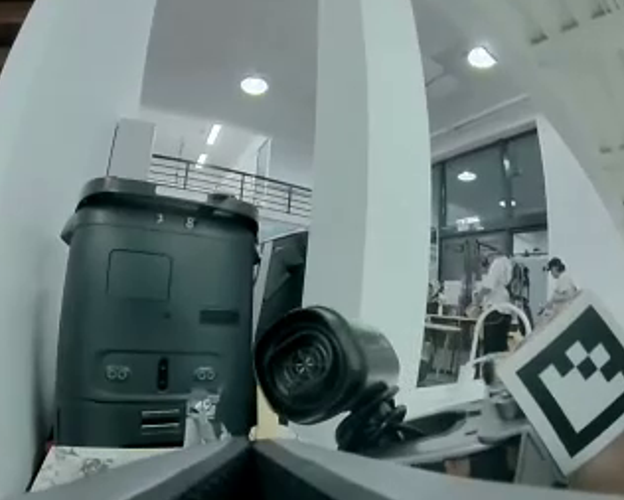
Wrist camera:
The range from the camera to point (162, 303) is 665 millimeters.
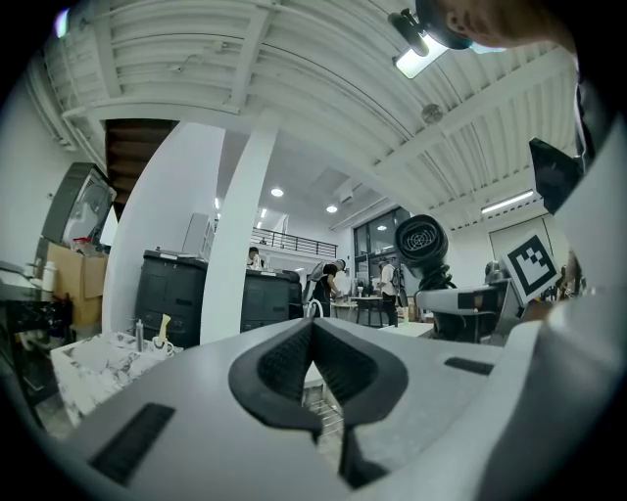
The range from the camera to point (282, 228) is 7110 millimeters.
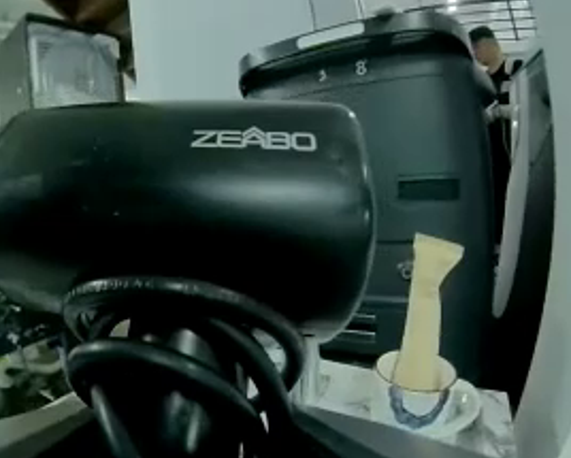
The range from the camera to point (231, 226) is 79 millimeters.
